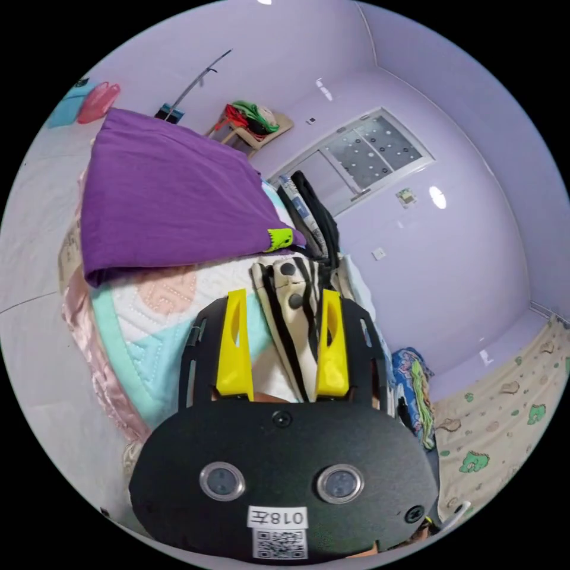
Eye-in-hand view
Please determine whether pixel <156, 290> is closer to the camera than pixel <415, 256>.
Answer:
yes
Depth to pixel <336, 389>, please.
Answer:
0.2 ft
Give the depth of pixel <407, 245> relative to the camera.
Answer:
4.9 ft
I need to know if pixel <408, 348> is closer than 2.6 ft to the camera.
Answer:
no
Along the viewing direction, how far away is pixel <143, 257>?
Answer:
0.3 ft
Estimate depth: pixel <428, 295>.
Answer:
4.8 ft
